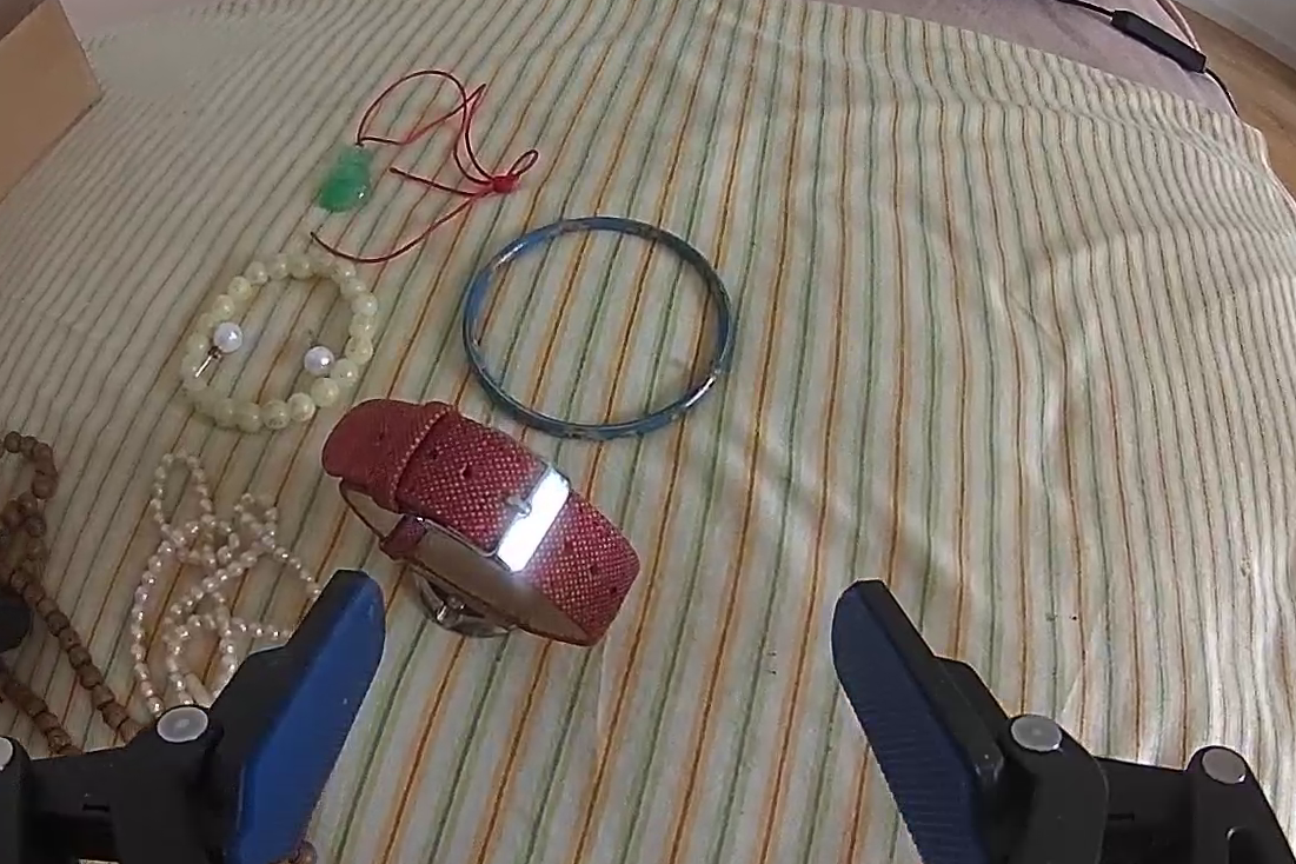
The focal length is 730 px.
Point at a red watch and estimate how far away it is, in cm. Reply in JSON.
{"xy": [478, 511], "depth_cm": 11.2}
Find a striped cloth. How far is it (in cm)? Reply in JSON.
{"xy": [949, 276], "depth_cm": 20.1}
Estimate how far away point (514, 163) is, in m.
0.227
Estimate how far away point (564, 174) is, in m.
0.221
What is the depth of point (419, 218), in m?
0.213
